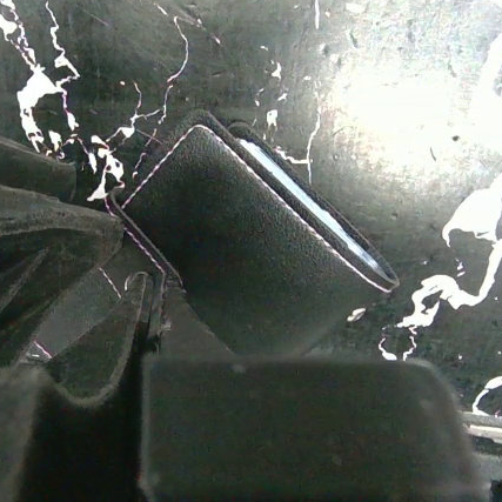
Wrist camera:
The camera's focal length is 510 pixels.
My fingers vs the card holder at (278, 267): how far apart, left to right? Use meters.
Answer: right by 0.037
